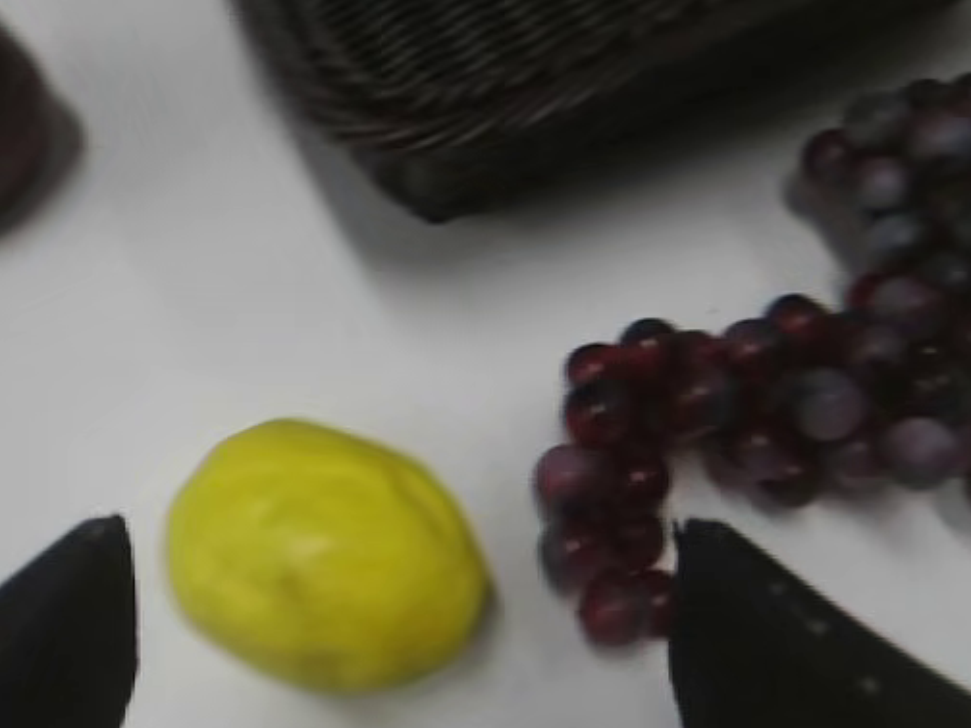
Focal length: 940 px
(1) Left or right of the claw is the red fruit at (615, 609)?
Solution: right
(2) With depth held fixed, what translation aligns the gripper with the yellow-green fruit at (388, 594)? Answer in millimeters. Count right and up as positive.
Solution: (-1, -56)
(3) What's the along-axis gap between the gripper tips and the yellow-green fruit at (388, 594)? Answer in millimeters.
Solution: 74
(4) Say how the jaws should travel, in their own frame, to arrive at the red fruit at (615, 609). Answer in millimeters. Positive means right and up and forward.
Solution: (56, -77, 97)
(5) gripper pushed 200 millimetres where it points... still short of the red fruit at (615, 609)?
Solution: no
